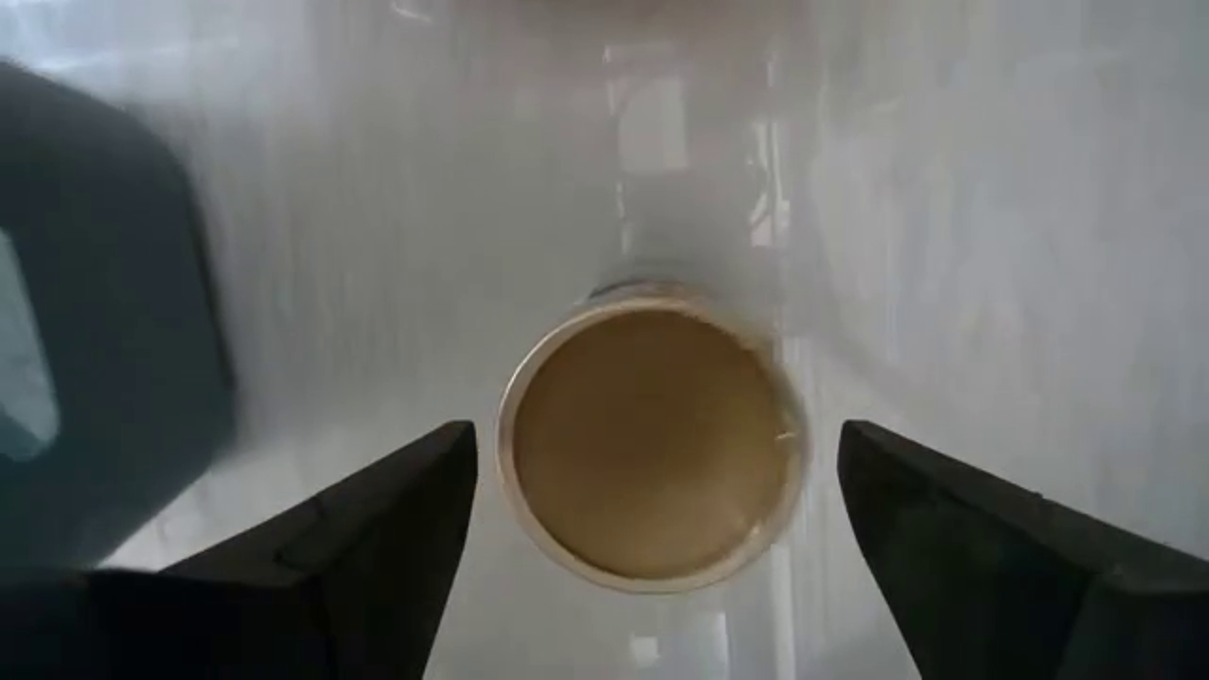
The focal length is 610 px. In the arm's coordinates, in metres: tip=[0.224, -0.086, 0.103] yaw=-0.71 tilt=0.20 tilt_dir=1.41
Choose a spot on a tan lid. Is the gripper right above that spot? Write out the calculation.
Tan lid: at (650, 439)
Going straight down, the gripper lands at: (665, 450)
Gap right in the picture ≈ -0.003 m
Gap up in the picture ≈ 0.002 m
Picture right, in the arm's axes = (cos(yaw), sin(yaw)) = (cos(-0.71), sin(-0.71)) = (0.758, -0.652)
Picture up, in the arm's axes = (-sin(yaw), cos(yaw)) = (0.652, 0.758)
Move = gap right × picture right + gap up × picture up = -0.003 × (0.758, -0.652) + 0.002 × (0.652, 0.758) = (-0.001, 0.003) m
New position = tip + move = (0.224, -0.086) + (-0.001, 0.003) = (0.223, -0.083) m
Distance to move = √((-0.001)² + 0.003²) = 0.003 m
Lined up (within 0.02 m)? 0.003 < 0.02, so yes
